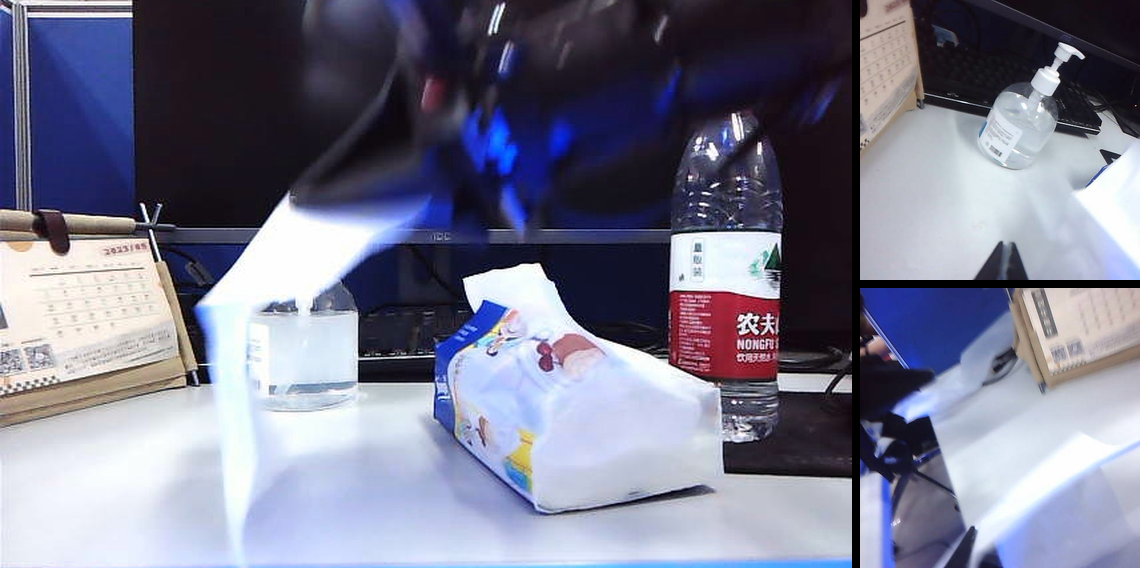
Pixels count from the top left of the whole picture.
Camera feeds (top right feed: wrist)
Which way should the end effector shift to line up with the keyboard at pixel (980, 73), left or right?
left
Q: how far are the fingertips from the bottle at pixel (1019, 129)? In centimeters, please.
~22.2 cm
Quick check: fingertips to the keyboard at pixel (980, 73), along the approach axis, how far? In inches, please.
~14.3 in
